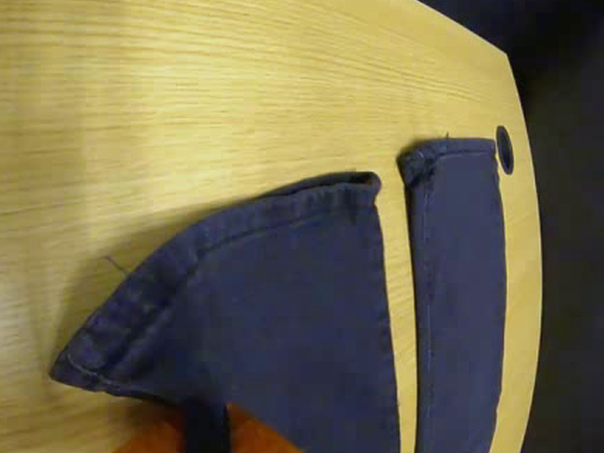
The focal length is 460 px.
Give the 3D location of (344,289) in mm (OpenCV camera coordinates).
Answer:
(22, 35, 224)

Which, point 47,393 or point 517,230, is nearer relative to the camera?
point 47,393

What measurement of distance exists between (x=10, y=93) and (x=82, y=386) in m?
0.11

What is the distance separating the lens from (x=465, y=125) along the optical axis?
38.1cm

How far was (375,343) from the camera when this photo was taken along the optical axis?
24.2 cm

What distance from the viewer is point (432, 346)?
307 mm

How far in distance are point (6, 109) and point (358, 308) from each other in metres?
0.19

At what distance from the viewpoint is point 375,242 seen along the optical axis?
24.6cm

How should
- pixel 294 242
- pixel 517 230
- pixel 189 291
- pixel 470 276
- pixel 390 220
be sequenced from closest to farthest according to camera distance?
pixel 189 291 → pixel 294 242 → pixel 390 220 → pixel 470 276 → pixel 517 230

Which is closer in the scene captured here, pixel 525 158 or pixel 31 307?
pixel 31 307

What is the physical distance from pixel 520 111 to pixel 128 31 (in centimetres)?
54.7

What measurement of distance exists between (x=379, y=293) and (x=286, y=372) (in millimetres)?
79

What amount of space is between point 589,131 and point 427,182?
37.1 cm

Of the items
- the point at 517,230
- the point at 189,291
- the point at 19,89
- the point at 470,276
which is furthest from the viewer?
the point at 517,230

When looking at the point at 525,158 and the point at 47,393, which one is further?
the point at 525,158

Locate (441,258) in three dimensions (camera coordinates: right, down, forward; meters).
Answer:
(0.101, 0.025, 0.313)

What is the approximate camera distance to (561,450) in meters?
0.55

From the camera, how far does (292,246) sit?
7.92 inches

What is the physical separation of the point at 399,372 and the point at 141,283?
0.20 meters

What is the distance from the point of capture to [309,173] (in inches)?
8.66

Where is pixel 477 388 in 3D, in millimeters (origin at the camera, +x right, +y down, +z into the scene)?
(171, 168, 377)

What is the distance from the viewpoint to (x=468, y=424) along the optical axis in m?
0.36

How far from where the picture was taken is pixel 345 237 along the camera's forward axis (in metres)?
0.23
